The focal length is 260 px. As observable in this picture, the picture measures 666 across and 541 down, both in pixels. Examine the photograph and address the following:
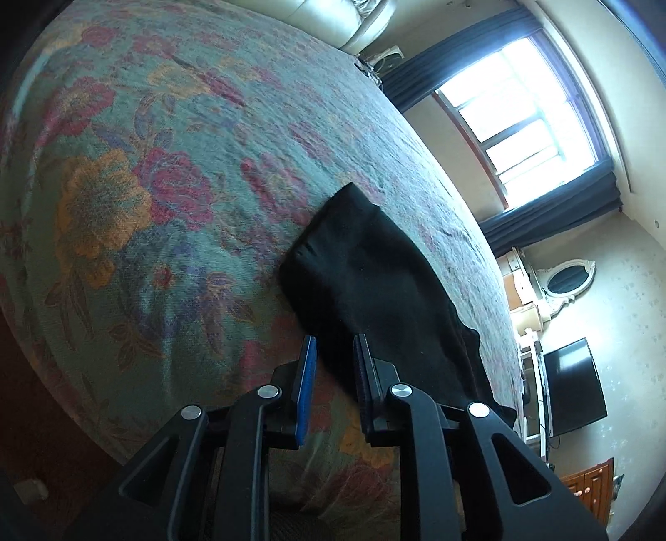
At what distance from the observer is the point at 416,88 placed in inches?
81.76

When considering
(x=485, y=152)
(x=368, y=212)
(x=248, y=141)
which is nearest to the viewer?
(x=248, y=141)

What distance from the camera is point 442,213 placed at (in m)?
0.671

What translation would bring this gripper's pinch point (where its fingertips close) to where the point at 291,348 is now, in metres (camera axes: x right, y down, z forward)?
(-0.025, 0.008, 0.017)

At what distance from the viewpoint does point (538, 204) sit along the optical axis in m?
2.260

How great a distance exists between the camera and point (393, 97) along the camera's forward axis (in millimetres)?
2223

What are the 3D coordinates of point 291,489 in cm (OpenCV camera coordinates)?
(-2.4, 12.0, 10.7)

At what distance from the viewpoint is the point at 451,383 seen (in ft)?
0.801

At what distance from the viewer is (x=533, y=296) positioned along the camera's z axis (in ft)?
6.490

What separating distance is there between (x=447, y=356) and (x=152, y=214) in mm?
292

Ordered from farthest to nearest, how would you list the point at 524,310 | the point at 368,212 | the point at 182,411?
the point at 524,310, the point at 368,212, the point at 182,411

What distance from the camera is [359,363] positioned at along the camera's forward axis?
0.093 m

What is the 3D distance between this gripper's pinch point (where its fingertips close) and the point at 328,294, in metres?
0.041

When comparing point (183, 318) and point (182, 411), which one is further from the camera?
point (183, 318)

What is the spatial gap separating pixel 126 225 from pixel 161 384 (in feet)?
0.263

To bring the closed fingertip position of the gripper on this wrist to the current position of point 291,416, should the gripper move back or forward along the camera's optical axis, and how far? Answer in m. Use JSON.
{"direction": "back", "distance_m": 0.062}

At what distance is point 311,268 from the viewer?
0.167m

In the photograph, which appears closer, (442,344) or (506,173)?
(442,344)

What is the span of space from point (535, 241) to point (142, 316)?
3708mm

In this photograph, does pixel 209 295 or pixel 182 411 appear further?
pixel 209 295

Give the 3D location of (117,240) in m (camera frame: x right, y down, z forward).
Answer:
(-0.106, -0.018, 0.091)

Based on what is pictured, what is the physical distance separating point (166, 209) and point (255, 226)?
6.3cm

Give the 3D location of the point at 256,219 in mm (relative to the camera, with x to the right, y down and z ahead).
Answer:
(-54, -41, 168)

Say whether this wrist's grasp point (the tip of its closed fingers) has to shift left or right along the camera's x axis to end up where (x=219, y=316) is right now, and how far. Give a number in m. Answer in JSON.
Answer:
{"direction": "left", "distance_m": 0.059}

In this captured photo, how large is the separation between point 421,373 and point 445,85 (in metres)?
3.283

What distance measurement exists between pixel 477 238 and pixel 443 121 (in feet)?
6.940

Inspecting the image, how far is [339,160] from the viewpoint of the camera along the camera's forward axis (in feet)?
1.013
